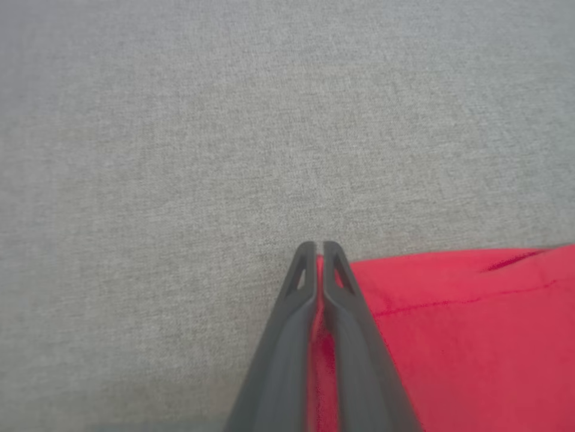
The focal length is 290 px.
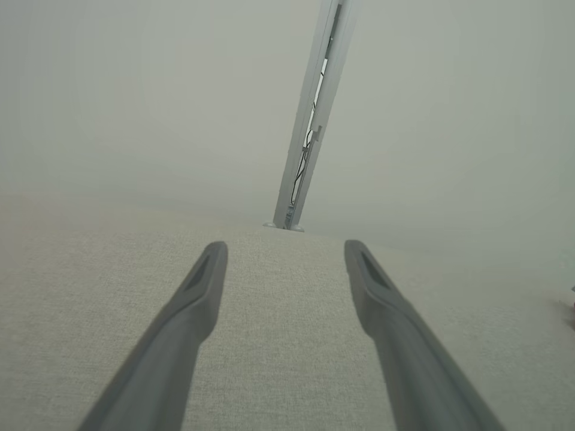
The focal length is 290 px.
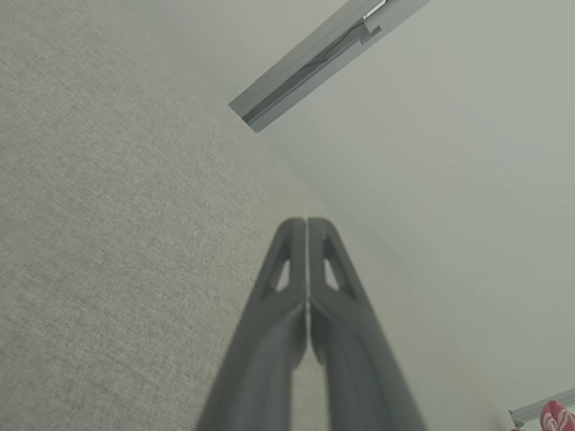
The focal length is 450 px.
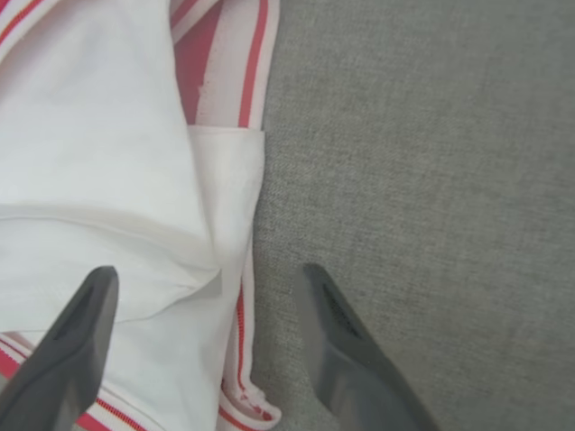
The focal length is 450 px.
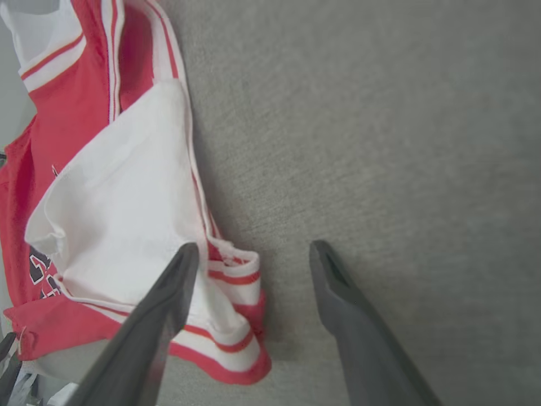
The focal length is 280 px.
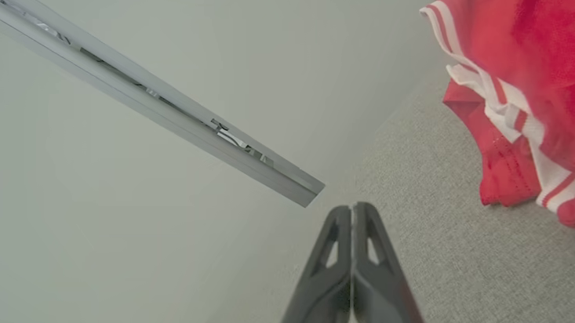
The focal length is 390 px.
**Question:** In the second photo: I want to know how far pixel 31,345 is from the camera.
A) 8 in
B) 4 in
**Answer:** A

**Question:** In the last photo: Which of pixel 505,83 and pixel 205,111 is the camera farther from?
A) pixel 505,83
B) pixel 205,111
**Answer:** B

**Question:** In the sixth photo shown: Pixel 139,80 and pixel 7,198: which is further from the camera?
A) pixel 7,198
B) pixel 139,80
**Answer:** A

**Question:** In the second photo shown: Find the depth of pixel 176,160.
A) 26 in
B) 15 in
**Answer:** A

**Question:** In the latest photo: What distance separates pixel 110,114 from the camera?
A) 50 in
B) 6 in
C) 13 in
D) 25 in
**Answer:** D

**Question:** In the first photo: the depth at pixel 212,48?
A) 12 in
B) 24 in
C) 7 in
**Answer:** C

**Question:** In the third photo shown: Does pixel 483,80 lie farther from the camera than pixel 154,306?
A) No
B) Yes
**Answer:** B

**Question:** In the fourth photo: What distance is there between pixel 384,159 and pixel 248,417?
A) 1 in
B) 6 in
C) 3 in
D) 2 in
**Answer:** C

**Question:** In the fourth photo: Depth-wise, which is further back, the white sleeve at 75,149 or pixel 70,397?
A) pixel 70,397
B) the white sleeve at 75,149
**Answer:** B

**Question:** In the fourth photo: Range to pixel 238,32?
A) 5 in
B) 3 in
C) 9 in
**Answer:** A

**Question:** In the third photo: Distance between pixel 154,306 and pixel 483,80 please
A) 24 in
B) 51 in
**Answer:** A

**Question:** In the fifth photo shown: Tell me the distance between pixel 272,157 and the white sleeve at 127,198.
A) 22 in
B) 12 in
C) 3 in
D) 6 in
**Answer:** C

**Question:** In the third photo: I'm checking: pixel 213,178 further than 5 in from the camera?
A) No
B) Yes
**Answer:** B

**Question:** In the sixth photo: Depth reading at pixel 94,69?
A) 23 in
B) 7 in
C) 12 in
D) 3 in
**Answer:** A

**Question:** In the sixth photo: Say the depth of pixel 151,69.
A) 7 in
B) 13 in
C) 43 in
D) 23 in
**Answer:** D

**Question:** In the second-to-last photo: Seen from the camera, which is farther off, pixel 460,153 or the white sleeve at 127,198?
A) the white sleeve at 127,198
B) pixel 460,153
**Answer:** A

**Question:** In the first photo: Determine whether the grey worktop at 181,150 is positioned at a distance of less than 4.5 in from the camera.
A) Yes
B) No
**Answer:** B

